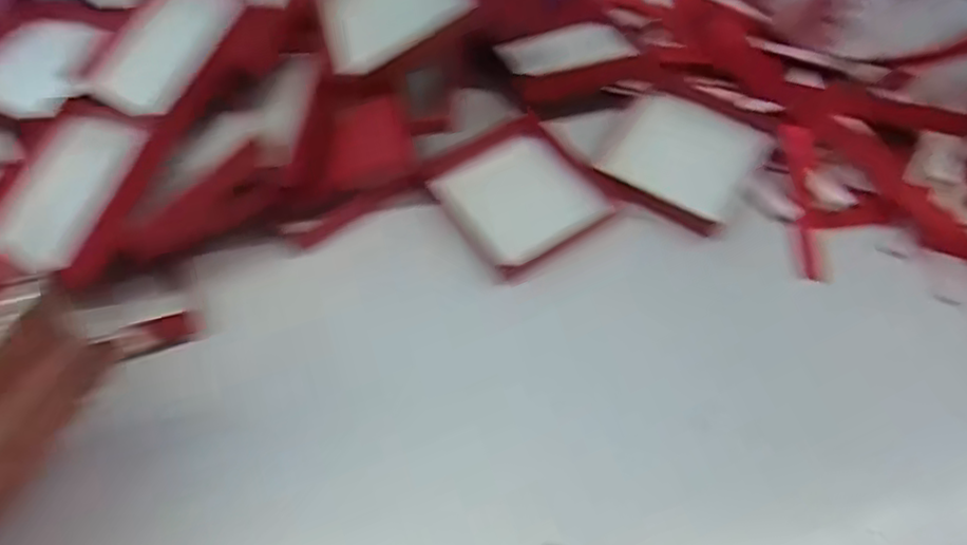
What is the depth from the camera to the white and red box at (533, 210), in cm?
46.9
